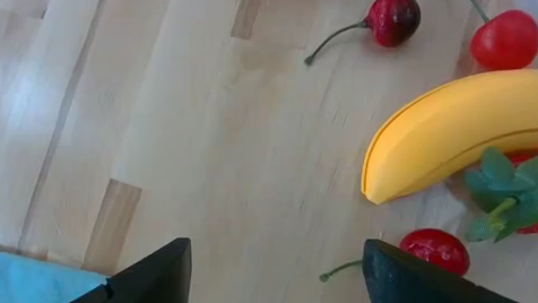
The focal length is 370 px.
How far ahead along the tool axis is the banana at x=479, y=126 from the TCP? ~43 mm
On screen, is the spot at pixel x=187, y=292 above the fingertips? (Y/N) N
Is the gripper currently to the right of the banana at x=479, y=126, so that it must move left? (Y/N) N
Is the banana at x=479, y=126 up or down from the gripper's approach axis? up
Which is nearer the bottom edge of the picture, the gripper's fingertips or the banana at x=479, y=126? the gripper's fingertips
